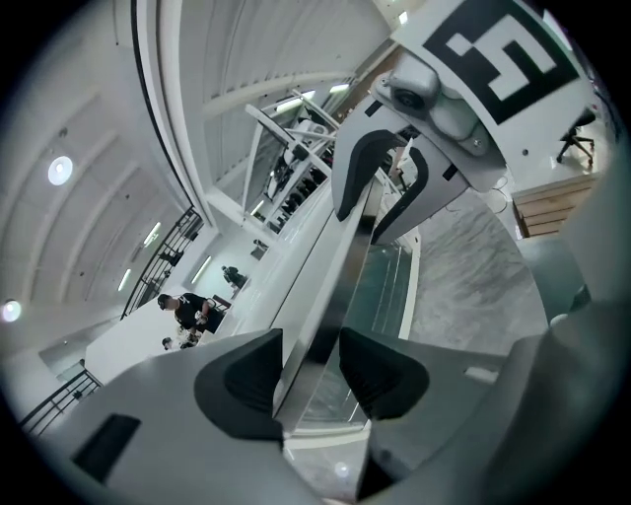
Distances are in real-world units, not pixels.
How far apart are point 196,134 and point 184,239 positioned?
4.01 meters

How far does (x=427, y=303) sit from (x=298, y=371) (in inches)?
11.03

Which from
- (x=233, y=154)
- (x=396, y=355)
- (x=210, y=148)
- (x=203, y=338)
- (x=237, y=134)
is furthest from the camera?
(x=233, y=154)

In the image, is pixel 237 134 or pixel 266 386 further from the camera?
pixel 237 134

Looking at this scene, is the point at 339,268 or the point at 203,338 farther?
the point at 203,338

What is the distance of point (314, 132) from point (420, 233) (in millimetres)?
1113

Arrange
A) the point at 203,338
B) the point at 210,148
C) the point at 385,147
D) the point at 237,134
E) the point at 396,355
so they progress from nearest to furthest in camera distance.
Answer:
the point at 396,355
the point at 385,147
the point at 203,338
the point at 210,148
the point at 237,134

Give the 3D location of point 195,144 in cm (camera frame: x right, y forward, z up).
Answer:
(-136.5, 119.5, 125.1)

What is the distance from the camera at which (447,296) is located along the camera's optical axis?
215mm

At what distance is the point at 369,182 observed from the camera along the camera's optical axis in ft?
0.45

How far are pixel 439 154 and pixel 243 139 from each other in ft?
11.25

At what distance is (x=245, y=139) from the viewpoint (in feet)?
7.72

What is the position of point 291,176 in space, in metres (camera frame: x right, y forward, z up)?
(-0.205, 1.186, 0.668)

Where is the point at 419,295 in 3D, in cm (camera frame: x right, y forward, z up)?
(21.2, 26.2, -8.5)

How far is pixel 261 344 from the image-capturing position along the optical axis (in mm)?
64

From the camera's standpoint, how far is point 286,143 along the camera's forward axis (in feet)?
2.88

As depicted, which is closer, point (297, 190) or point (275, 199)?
point (275, 199)

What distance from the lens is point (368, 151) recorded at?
10.4cm

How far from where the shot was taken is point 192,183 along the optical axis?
1983 mm

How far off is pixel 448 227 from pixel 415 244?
0.10 meters

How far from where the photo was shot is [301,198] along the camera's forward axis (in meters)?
2.37

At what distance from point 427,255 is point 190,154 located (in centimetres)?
231.6

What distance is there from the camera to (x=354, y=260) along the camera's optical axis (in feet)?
0.35
